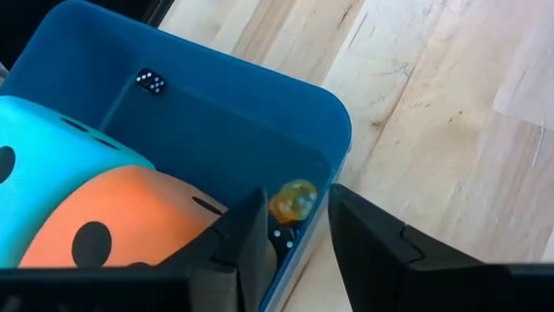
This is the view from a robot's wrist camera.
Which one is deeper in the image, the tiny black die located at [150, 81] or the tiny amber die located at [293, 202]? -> the tiny black die
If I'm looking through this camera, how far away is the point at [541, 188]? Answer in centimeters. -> 15.1 centimeters
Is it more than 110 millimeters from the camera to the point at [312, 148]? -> yes
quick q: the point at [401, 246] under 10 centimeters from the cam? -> yes
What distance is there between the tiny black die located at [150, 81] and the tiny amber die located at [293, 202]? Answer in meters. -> 0.130 meters
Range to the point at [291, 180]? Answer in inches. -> 7.3 inches
